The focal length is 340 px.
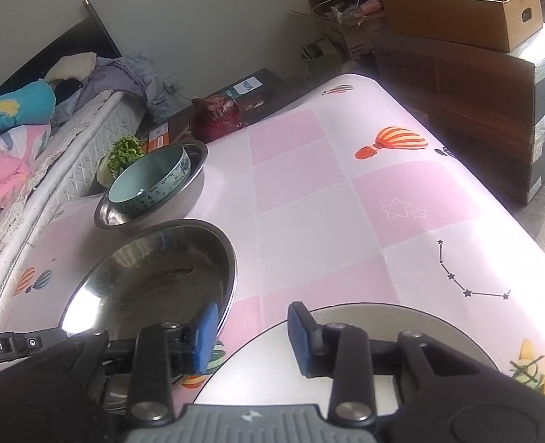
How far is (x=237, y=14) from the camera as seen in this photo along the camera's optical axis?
5.137 feet

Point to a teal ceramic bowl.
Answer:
(149, 182)

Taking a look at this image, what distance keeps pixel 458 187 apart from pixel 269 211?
18.9 cm

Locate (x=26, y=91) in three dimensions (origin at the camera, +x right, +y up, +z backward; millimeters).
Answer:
(-937, 514, -1019)

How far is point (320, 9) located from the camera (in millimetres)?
1444

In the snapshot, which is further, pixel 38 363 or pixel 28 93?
pixel 28 93

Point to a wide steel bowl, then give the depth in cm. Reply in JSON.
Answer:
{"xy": [158, 275], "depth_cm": 33.0}

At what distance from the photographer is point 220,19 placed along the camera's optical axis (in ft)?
5.159

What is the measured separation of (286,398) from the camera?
7.41 inches

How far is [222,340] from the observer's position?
0.851ft

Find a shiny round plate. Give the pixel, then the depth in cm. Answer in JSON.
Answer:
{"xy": [367, 317], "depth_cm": 18.9}

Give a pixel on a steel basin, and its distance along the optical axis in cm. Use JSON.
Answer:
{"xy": [195, 178], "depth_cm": 39.3}

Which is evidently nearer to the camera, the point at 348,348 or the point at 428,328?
the point at 348,348

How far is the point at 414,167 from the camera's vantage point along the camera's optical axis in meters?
0.319

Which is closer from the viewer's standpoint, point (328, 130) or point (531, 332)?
point (531, 332)

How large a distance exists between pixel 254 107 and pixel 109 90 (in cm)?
94.0

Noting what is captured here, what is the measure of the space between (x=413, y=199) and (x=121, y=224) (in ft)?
0.983

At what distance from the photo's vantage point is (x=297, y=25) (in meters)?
1.630

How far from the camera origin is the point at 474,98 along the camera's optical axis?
2.414 ft

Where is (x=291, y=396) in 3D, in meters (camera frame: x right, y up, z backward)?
(0.013, -0.104, -0.188)

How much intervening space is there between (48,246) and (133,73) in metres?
1.175

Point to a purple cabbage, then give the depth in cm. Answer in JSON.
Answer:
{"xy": [216, 117], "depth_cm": 60.4}
